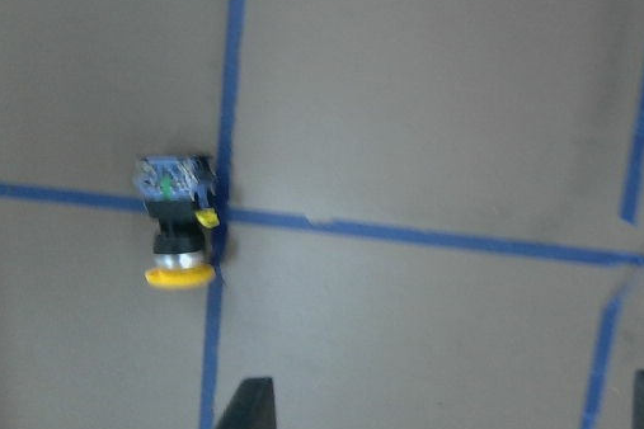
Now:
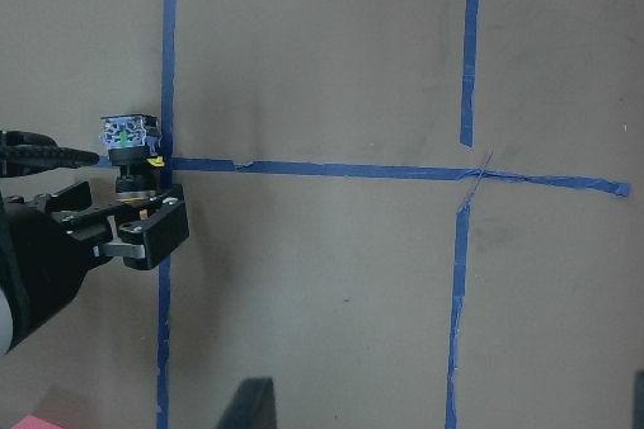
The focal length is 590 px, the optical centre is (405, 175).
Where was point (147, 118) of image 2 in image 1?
[199, 160]
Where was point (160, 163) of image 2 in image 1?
[212, 220]
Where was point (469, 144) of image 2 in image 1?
[631, 219]
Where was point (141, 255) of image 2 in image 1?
moved
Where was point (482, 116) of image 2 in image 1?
out of view
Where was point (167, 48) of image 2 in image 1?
[225, 60]
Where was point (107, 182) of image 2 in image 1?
[142, 235]
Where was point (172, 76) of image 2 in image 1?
[231, 99]
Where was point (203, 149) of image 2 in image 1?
[268, 198]
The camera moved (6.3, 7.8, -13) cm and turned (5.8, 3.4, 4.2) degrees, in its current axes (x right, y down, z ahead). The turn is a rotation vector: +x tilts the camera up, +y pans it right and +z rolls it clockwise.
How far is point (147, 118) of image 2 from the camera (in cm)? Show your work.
Same point in image 1: (199, 160)
Lens distortion: small
Without the rotation = (199, 160) rotated by (-5.8, -3.4, -4.2) degrees = (160, 237)
Shift in y = 237 − 118 = 119 px
Pixels from centre = 237 − 175 = 62 px
Depth = (focal length × move down − pixels from centre × move ahead) / shift = (590 × 7.8 − 62 × (-13)) / 119 = (4602 − (-806)) / 119 = 5408 / 119 = 45.4 cm
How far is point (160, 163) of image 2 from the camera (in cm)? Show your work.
Same point in image 1: (212, 220)
Lens distortion: small
Without the rotation = (212, 220) rotated by (-5.8, -3.4, -4.2) degrees = (176, 298)
Shift in y = 298 − 163 = 135 px
Pixels from centre = 298 − 175 = 123 px
Depth = (focal length × move down − pixels from centre × move ahead) / shift = (590 × 7.8 − 123 × (-13)) / 135 = (4602 − (-1599)) / 135 = 6201 / 135 = 45.9 cm
